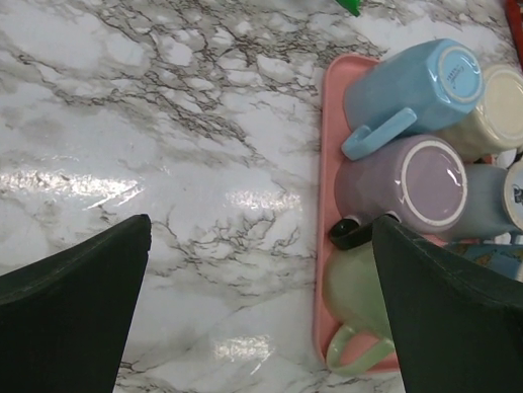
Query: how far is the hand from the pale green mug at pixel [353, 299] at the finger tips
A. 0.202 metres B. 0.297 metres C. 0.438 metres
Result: A
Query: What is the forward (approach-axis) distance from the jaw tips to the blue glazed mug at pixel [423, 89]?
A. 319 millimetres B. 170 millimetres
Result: B
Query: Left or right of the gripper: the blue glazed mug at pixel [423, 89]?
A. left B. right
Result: B
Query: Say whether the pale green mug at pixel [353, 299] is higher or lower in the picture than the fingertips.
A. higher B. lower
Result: B
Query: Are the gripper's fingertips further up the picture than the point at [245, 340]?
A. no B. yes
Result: B
